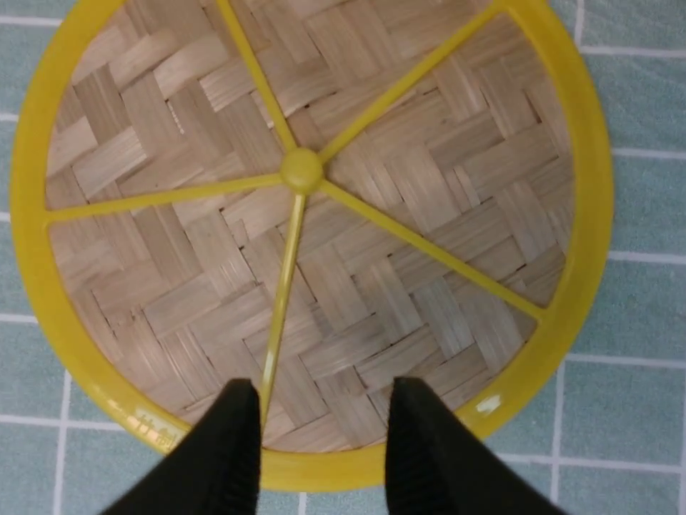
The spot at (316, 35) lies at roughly 223 mm from the camera.
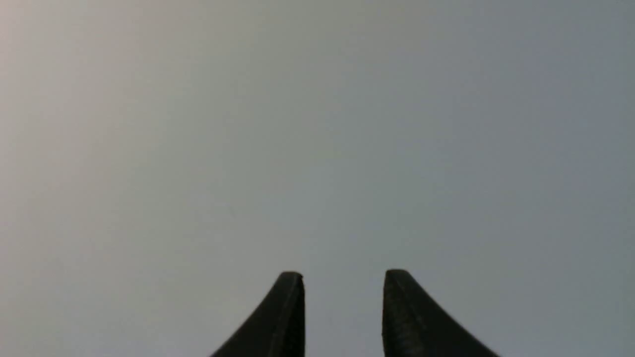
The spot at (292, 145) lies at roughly 407 mm from the camera.
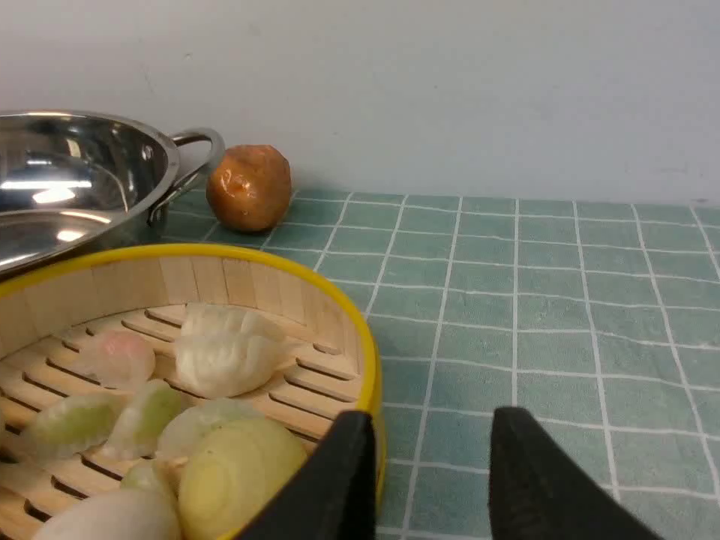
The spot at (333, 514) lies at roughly 82 mm from the camera.
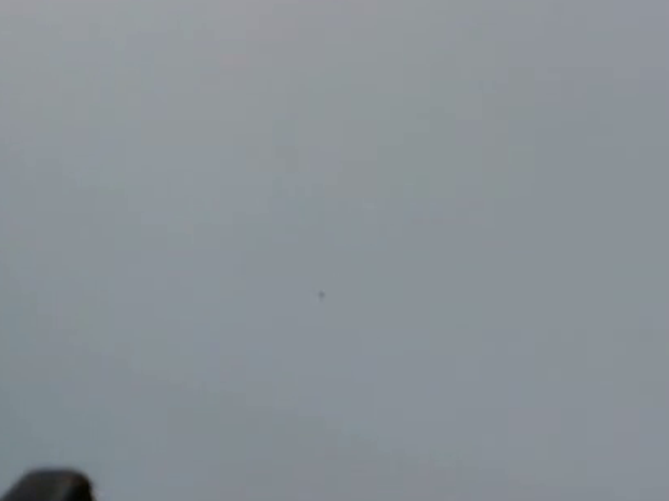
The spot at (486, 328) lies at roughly 714 mm from the camera.
